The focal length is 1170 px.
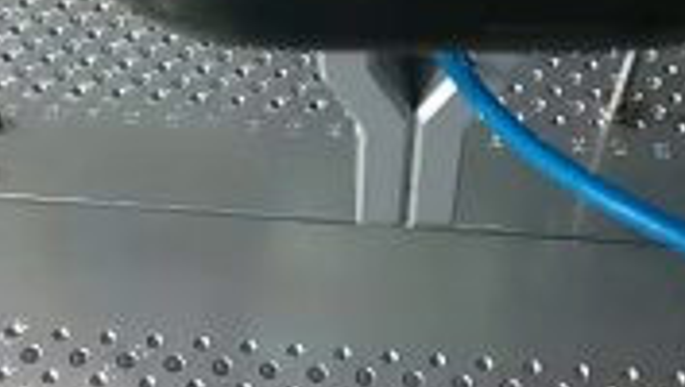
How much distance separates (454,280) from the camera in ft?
1.718

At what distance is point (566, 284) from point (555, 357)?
0.038m

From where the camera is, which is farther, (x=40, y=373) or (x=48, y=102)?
(x=48, y=102)

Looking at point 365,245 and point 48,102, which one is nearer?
point 365,245

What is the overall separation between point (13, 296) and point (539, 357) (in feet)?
0.745

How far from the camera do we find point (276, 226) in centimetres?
53.8

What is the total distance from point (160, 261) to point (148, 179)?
0.047 m

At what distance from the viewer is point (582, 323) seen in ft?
1.684

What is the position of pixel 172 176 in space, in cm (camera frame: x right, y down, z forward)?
(-8.0, -0.8, 55.3)

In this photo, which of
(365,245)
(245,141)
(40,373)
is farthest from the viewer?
(245,141)

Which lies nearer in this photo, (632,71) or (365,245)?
(365,245)

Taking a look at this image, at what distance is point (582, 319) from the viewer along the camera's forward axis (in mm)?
514

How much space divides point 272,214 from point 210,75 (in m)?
0.094

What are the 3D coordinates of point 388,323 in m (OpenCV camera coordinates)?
(0.020, 0.056, 0.508)

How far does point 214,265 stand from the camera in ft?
1.717

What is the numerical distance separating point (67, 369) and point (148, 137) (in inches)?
5.05

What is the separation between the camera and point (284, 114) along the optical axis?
1.901 ft

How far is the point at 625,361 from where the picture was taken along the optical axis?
0.502 m

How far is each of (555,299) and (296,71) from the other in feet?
0.584

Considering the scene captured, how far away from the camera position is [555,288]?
0.523m

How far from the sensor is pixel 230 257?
52.7cm

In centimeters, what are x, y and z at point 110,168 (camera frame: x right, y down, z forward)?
(-11.0, -1.2, 55.5)

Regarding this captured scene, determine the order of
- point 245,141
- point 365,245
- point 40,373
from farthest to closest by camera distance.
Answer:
point 245,141 → point 365,245 → point 40,373
